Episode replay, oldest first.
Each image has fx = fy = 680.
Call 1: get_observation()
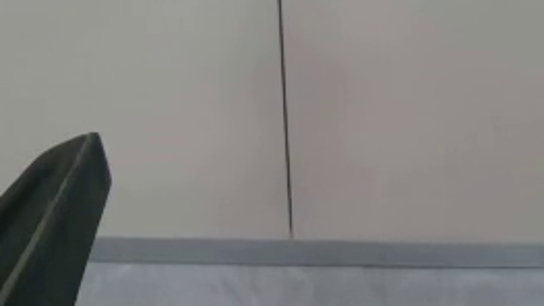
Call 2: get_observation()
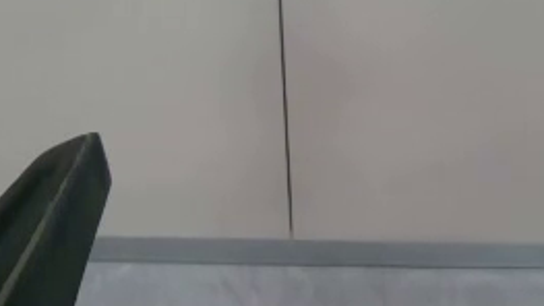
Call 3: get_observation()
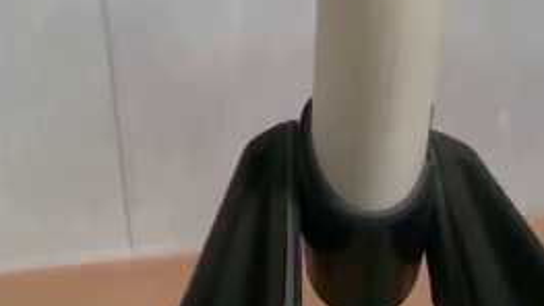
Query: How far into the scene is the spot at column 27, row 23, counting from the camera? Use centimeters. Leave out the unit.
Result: 60.5
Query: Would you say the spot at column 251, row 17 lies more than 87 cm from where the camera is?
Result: no
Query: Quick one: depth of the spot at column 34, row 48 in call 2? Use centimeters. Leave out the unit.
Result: 70.4
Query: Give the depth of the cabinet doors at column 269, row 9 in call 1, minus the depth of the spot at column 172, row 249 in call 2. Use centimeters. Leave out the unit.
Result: -34.7
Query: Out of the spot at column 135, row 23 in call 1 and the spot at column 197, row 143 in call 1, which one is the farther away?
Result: spot at column 197, row 143 in call 1
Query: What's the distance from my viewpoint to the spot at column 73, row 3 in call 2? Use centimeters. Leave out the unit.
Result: 66.2
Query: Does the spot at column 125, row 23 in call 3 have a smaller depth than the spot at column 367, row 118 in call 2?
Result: yes
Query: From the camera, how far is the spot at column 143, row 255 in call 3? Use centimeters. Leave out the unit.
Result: 74.7
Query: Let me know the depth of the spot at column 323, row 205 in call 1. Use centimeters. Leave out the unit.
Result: 82.7
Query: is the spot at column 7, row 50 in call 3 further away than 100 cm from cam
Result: no
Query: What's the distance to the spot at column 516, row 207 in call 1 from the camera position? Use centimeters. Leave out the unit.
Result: 79.9
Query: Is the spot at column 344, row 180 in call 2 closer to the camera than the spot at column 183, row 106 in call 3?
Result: no
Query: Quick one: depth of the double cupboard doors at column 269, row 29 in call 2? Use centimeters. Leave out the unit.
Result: 66.0
